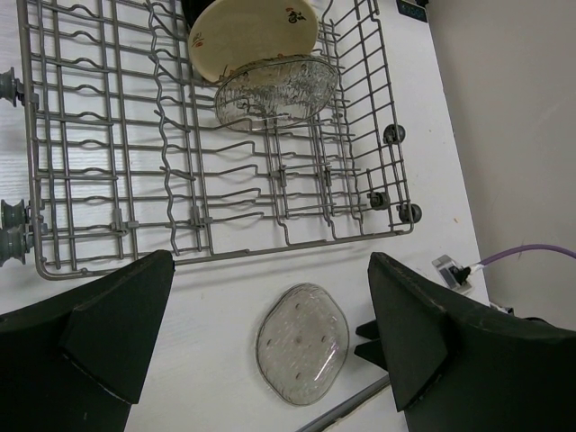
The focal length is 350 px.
> Measure the cream plate @ [252, 36] to the table @ [211, 346], straight line.
(A) 191 millimetres
(B) 100 millimetres
(C) 696 millimetres
(D) 364 millimetres
D
> Give me the range from the camera to the cream plate @ [252, 36].
(A) 767 millimetres
(B) 409 millimetres
B
> From where this photo was taken, how far away is point [145, 88]?
(A) 404 millimetres
(B) 789 millimetres
A
> Which sits in front relative to the camera, point [466, 177] or the table @ [211, 346]?
(A) point [466, 177]
(B) the table @ [211, 346]
B
> Straight-line distance, point [372, 237] to point [197, 113]?
(A) 640 millimetres
(B) 430 millimetres
(C) 289 millimetres
C
